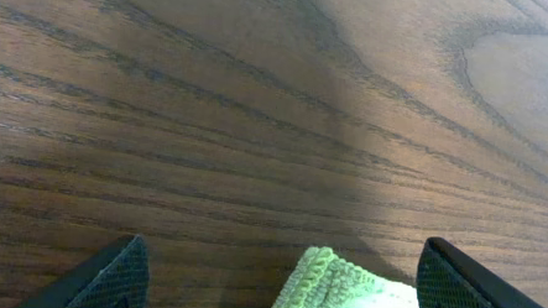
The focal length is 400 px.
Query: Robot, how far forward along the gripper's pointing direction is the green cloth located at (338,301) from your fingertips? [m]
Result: ~0.012 metres
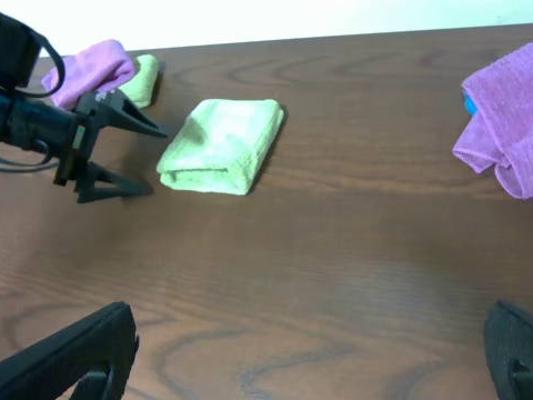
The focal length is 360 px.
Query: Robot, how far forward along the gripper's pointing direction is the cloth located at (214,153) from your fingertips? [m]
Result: ~0.385 metres
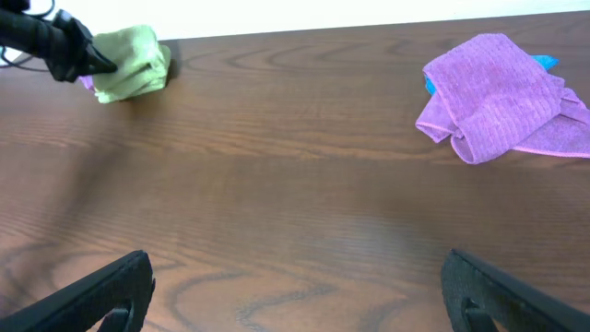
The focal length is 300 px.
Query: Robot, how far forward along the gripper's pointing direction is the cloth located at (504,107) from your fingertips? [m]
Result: ~0.309 metres
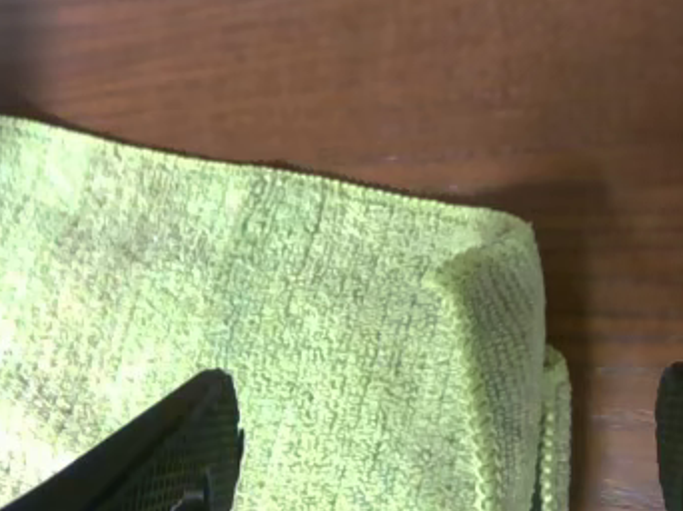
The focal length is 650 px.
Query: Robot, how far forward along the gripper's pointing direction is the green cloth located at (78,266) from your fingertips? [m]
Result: ~0.115 metres
